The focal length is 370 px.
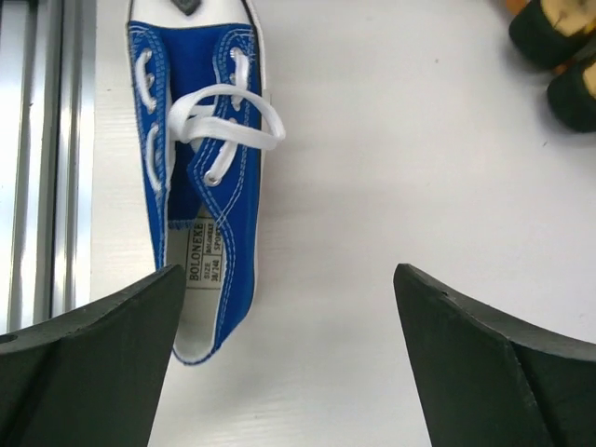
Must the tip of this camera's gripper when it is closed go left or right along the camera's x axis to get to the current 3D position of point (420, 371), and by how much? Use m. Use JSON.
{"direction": "right", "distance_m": 0.045}

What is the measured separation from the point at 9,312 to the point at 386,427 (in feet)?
1.059

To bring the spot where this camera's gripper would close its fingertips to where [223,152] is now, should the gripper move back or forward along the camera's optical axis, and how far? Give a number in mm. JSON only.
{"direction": "forward", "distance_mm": 49}

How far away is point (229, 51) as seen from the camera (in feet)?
0.697

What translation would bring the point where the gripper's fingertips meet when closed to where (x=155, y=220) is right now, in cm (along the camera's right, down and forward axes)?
(-7.3, -2.4, 4.8)

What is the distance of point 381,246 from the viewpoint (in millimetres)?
338

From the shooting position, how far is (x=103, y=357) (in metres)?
0.086

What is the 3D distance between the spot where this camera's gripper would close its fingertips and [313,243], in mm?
182

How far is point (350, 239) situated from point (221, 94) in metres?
0.184

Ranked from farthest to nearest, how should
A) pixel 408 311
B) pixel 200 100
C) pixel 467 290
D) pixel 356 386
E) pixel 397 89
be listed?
1. pixel 397 89
2. pixel 467 290
3. pixel 356 386
4. pixel 200 100
5. pixel 408 311

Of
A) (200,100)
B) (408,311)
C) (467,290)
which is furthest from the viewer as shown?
(467,290)

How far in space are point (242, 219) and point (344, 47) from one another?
25.7 centimetres

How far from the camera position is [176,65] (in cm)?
20.9

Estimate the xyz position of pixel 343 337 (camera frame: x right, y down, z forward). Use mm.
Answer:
(39, 97, 317)

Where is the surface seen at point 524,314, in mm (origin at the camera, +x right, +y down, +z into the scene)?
(215, 83, 343)

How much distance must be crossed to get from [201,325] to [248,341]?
10.1cm

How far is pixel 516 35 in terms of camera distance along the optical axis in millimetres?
363

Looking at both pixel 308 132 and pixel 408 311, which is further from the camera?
pixel 308 132

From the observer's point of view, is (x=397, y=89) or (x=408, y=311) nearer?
(x=408, y=311)

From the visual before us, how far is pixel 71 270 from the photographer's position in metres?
0.303

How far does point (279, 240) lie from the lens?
12.87 inches

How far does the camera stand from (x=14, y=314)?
11.35 inches

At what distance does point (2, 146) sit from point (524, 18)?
0.499 metres

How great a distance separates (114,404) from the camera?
3.62 inches

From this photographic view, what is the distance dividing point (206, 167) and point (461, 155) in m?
0.277

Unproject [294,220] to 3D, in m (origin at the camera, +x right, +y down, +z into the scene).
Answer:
(-0.003, -0.006, 0.332)

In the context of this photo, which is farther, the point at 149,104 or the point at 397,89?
the point at 397,89
